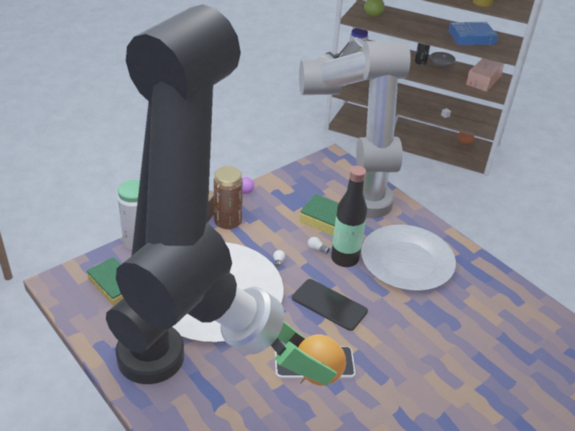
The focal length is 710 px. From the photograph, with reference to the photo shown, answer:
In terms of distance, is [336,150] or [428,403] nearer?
[428,403]

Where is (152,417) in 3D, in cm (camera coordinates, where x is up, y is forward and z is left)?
(-33.8, 119.4, 22.7)

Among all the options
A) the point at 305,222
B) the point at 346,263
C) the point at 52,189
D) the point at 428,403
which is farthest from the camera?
the point at 52,189

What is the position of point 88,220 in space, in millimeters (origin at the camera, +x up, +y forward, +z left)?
(-17, 2673, 746)

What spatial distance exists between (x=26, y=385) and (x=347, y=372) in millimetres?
1224

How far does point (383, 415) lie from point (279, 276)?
0.357 meters

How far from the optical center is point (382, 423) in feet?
3.971

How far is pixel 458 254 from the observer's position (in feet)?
5.060

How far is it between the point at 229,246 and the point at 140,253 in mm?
718

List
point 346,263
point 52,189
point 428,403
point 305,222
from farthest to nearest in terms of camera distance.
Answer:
point 52,189
point 305,222
point 346,263
point 428,403

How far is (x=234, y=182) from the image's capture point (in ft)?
4.851

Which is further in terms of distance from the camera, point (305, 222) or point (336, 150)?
point (336, 150)

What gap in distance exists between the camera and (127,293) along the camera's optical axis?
0.810 m

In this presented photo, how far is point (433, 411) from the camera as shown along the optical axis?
4.048 feet

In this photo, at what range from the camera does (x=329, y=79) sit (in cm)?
154.4

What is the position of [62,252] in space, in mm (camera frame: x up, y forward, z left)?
(-131, 2535, 797)

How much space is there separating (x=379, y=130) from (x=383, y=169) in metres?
0.089

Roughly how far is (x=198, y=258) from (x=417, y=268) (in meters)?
0.800

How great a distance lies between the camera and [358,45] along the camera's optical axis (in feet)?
5.887

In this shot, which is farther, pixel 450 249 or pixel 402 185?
pixel 402 185

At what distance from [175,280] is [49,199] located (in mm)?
2143

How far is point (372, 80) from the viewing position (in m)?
1.483

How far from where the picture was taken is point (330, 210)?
62.10 inches
